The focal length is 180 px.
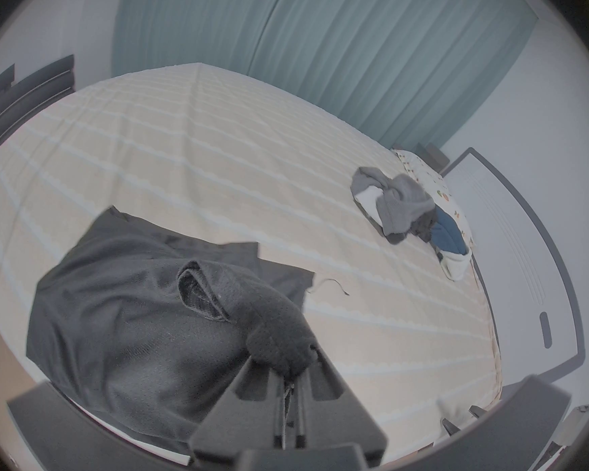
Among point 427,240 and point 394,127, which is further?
point 394,127

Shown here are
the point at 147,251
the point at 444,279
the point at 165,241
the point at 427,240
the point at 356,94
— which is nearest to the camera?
the point at 147,251

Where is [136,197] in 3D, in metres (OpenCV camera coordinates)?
(-0.223, -0.056, 0.192)

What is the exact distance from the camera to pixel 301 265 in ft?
0.822

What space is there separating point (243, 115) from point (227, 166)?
0.927ft

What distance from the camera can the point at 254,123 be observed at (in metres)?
0.449

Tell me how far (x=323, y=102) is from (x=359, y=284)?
143.6 centimetres

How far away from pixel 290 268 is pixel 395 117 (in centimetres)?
160.4

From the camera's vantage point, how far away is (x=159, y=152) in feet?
0.821

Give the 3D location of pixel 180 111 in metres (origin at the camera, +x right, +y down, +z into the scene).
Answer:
(-0.292, -0.328, 0.348)

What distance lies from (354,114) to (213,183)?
1429 millimetres

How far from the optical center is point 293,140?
0.477m

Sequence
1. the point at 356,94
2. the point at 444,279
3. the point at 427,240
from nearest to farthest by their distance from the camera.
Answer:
1. the point at 444,279
2. the point at 427,240
3. the point at 356,94

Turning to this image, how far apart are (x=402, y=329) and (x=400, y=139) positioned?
1.640 m

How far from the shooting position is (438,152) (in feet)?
3.870

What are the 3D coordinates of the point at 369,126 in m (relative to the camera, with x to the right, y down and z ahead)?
(0.628, -0.909, 1.258)

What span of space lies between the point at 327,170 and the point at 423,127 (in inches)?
57.99

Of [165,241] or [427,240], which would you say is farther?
[427,240]

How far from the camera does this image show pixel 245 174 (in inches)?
12.18

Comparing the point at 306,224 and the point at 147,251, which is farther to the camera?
the point at 306,224

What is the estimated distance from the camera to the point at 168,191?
0.220m

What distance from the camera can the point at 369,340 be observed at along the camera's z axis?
0.227m

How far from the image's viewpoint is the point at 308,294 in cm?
22.9
